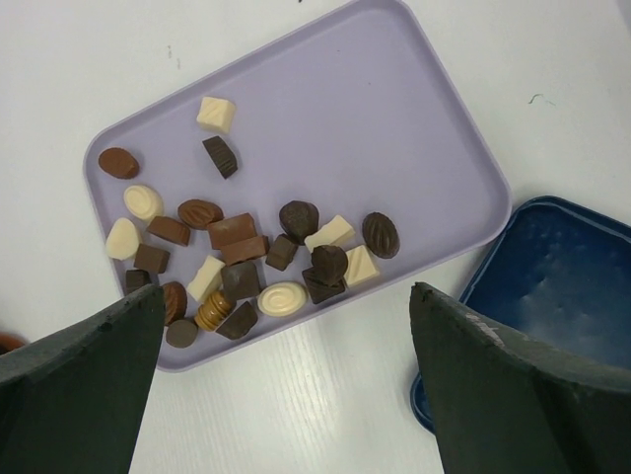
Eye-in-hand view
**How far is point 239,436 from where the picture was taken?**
321 mm

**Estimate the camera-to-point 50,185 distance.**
380 mm

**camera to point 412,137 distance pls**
335 mm

